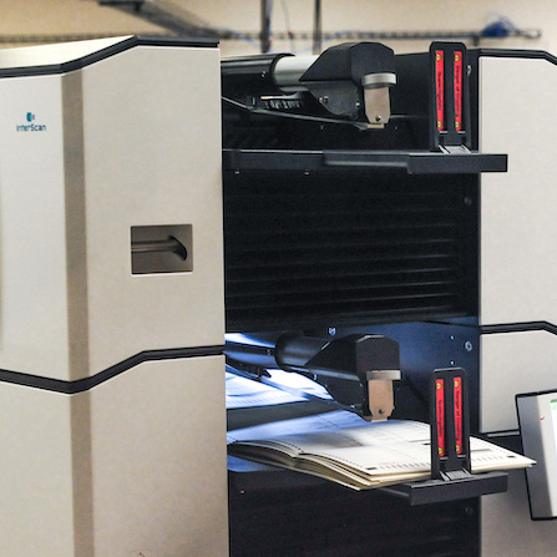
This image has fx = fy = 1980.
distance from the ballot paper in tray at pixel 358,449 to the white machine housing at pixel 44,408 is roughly 0.5 m
